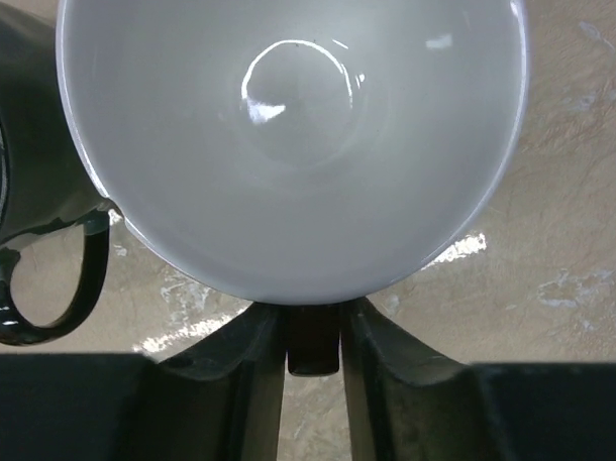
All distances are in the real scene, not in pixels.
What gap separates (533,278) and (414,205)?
0.11 m

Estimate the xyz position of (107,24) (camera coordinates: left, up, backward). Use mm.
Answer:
(51, 53, -103)

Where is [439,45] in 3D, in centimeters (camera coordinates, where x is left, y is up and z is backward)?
(-3.6, 5.0, -10.7)

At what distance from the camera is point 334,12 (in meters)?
0.12

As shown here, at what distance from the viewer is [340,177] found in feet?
0.41

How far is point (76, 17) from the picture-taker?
0.322 ft

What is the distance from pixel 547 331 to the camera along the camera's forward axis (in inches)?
7.55

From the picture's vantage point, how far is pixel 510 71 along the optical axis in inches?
3.80

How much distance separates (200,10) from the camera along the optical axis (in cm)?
11.5

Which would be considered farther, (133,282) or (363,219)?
(133,282)

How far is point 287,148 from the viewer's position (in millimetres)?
132

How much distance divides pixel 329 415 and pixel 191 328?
3.57 inches

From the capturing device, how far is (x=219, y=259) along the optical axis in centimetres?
10.8

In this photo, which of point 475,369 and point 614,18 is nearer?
point 475,369

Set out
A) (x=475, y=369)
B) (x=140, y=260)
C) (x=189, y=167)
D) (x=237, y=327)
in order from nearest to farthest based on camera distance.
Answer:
(x=475, y=369) → (x=237, y=327) → (x=189, y=167) → (x=140, y=260)

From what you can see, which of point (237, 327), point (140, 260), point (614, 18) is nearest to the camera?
point (237, 327)

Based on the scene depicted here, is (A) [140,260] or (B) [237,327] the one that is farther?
(A) [140,260]

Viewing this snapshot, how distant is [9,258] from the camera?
0.408ft

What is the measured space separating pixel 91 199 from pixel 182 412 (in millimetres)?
124

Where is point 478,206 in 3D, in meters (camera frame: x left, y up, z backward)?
(-0.043, 0.006, -0.099)

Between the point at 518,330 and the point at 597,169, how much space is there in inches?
3.26

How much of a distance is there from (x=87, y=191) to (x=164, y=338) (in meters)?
0.10

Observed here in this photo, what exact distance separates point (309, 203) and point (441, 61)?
5.4cm
